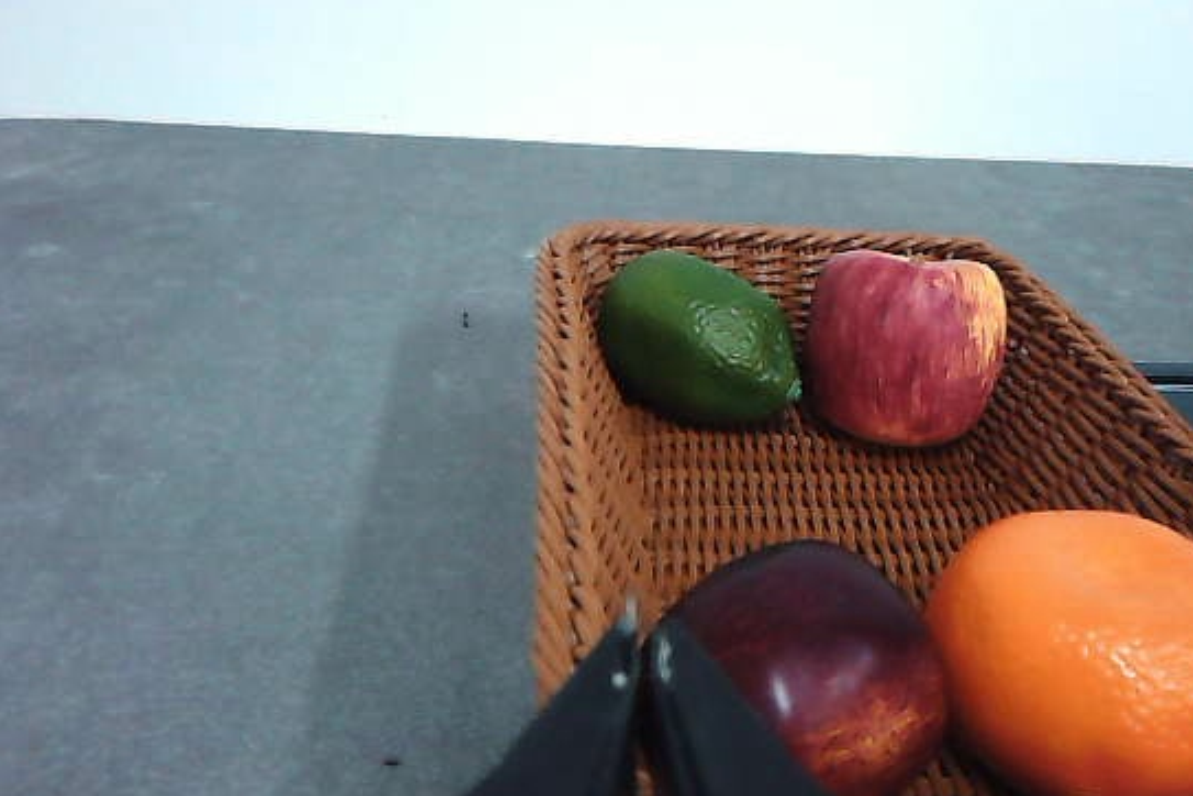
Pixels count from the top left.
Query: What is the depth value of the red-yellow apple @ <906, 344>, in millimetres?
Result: 338
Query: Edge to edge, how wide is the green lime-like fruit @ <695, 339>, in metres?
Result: 0.057
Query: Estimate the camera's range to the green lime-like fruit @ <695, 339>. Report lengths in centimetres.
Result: 35.3
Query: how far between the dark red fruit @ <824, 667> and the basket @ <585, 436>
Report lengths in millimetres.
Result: 101
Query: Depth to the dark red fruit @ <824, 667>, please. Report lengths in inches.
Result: 7.9
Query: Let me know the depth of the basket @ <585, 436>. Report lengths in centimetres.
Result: 27.5
